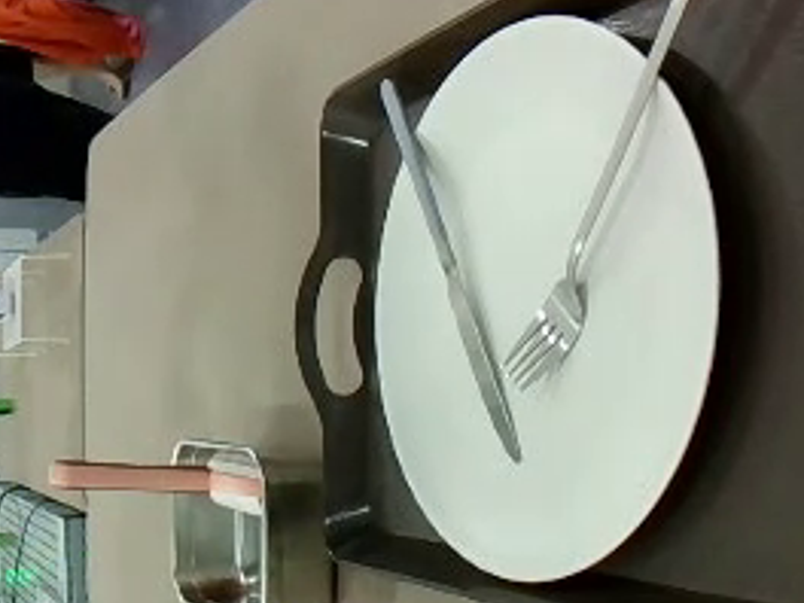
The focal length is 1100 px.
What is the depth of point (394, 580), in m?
0.662
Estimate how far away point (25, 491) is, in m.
2.689
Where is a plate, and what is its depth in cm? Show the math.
Pixel: (574, 400)
Edges: (548, 16), (548, 580)
Apparent size = 580 − 16 = 564 px
Real size ≈ 25.4 cm
Depth = focal length × real size / apparent size = 1100 × 25.4 / 564 = 49.5 cm
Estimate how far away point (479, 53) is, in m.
0.514
